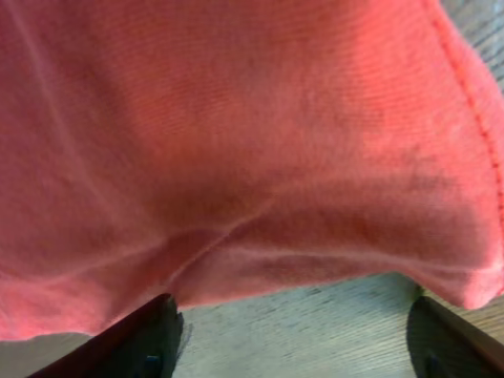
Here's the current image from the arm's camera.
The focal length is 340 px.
Euclidean distance to the fabric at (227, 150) from fingertips (centimetres) = 5.3
